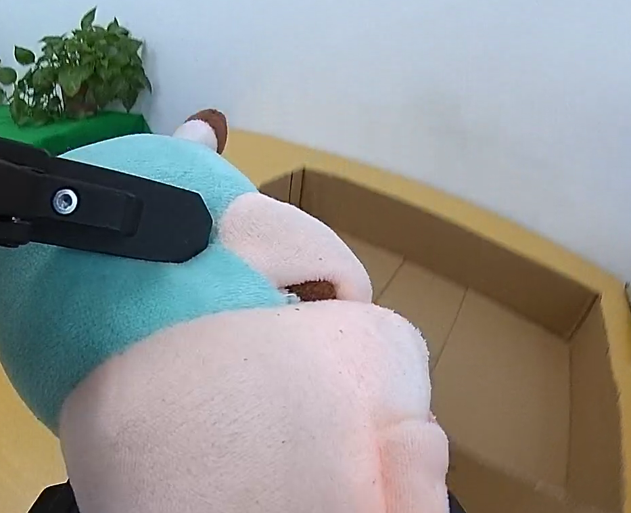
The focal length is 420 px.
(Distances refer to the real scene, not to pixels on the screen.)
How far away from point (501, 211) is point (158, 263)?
3.089 ft

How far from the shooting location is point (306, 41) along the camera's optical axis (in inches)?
37.08

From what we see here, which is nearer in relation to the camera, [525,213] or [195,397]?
[195,397]

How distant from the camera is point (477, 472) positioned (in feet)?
0.695

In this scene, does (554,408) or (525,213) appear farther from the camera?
(525,213)

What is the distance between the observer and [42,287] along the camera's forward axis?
8.0 cm

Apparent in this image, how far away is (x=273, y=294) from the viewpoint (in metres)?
0.092

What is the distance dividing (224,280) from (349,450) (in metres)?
0.044

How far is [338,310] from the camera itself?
0.284 ft

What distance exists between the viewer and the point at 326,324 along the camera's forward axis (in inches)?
3.24

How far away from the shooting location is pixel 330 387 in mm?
72

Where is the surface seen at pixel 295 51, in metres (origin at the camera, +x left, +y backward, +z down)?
(0.031, -0.963, -0.521)

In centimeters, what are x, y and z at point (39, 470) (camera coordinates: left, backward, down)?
(17.9, -20.2, 13.6)

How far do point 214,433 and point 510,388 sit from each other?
0.388 meters

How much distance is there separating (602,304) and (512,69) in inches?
22.94

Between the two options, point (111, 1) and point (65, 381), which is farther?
point (111, 1)

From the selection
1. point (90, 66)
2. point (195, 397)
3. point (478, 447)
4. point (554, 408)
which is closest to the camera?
point (195, 397)

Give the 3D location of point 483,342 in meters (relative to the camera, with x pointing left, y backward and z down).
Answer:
(-0.188, -0.428, 0.086)

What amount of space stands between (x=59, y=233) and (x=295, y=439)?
59 millimetres

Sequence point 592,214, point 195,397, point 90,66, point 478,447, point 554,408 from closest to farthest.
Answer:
point 195,397 < point 478,447 < point 554,408 < point 592,214 < point 90,66

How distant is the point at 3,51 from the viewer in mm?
1427

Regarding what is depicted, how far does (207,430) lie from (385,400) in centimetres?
3.4

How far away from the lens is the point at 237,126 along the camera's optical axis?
3.677 ft
